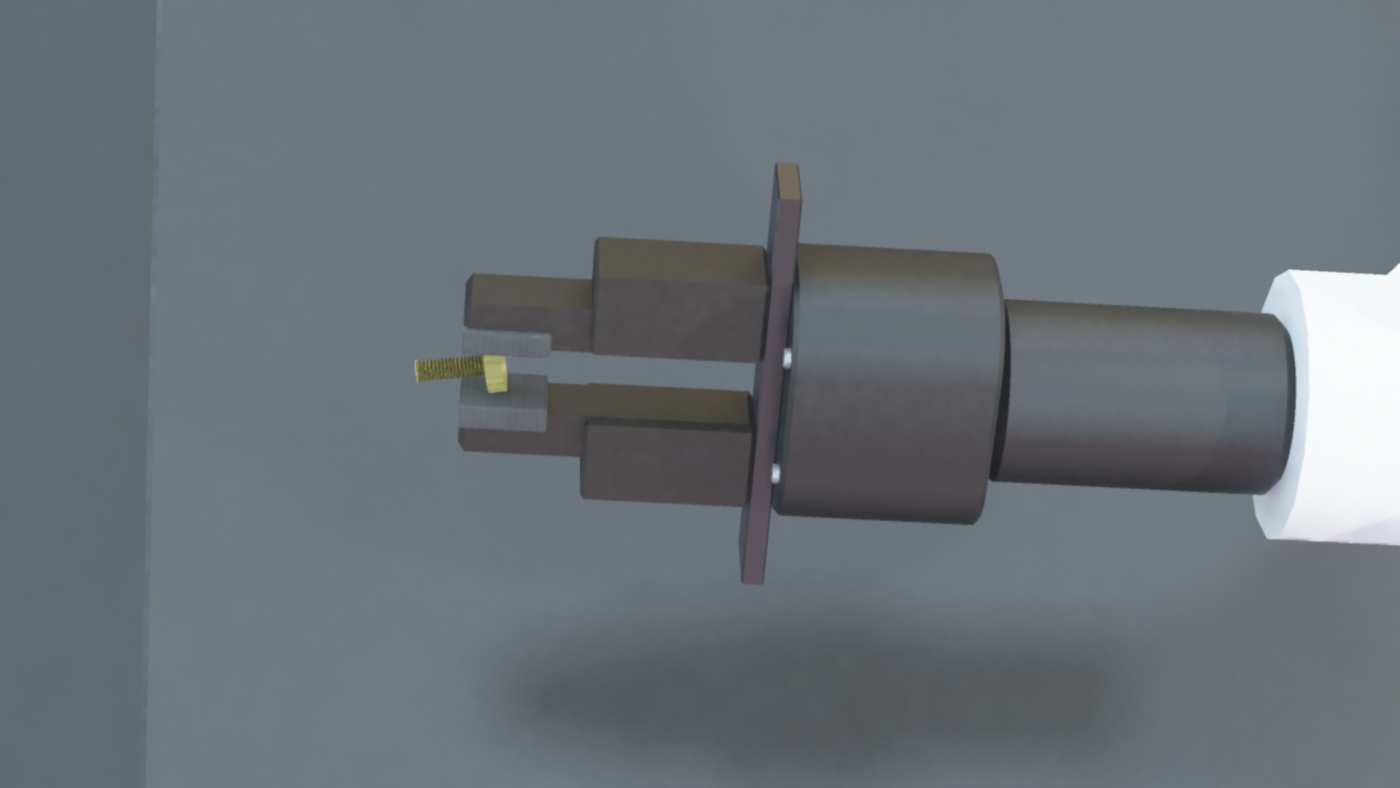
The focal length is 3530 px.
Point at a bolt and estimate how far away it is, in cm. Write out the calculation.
Position in the image: (465, 369)
Opposite edges: (416, 374), (506, 374)
Apparent span = 506 - 416 = 90 px
Real span ≈ 2.4 cm
Distance from the camera = focal length * real span / apparent span = 3530 * 2.4 / 90 = 94.1 cm
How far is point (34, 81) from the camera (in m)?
1.94
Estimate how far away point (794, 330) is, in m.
0.88
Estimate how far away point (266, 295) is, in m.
1.09
